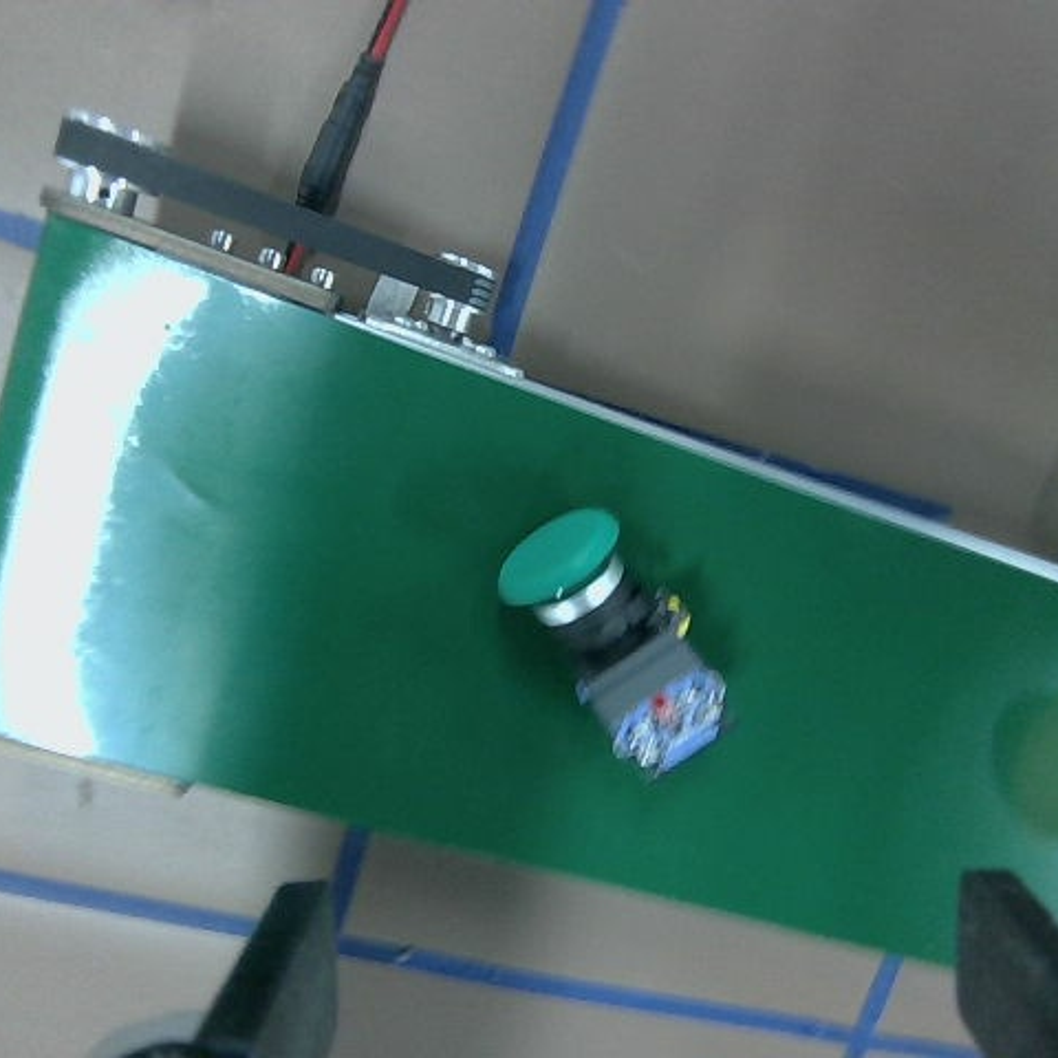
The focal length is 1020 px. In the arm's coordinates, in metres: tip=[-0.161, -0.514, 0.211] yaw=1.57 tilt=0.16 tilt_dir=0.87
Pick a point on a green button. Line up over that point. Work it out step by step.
Green button: pixel (554, 563)
Spot straight below the gripper: (542, 622)
Offset right in the image: about 0.004 m
Offset up in the image: about 0.019 m
Image right, in the arm's axes = (cos(yaw), sin(yaw)) = (cos(1.57), sin(1.57)) = (0.001, 1.000)
Image up, in the arm's axes = (-sin(yaw), cos(yaw)) = (-1.000, 0.001)
Move = offset right * image right + offset up * image up = 0.004 * (0.001, 1.000) + 0.019 * (-1.000, 0.001) = (-0.019, 0.004) m
Target = tip + move = (-0.161, -0.514) + (-0.019, 0.004) = (-0.180, -0.510) m
Distance to move = sqrt((-0.019)^2 + 0.004^2) = 0.019 m
Lined up already (within 0.02 m)? 0.019 < 0.02, so yes
